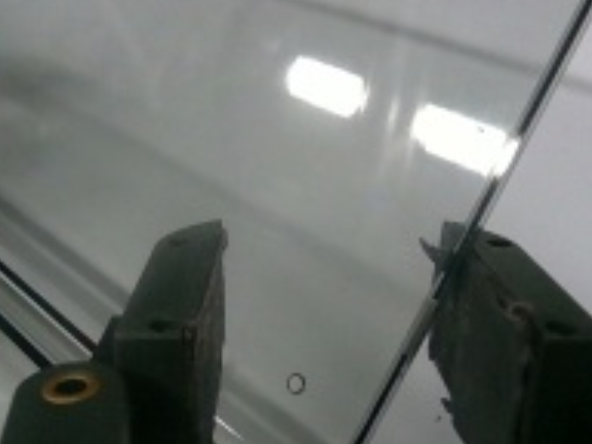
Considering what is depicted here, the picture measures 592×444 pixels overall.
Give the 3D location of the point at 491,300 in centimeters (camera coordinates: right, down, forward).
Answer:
(2.4, 1.0, 8.3)

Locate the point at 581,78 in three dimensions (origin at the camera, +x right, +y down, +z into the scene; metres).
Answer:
(0.085, -0.043, 0.207)

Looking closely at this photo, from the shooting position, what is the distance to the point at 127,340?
0.232 ft

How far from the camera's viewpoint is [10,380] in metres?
0.172

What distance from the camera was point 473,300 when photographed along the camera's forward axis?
3.52 inches

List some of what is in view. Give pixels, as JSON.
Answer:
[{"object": "lid", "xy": [229, 66]}]

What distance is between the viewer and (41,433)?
0.199ft

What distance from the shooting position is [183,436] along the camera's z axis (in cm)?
7.3

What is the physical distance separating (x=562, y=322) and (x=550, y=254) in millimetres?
101

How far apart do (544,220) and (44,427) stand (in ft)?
0.478

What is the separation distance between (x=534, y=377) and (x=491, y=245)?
0.025m

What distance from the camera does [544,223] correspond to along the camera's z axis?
0.575ft

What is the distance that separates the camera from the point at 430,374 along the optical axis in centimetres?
15.4

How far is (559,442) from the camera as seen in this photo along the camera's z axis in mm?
74
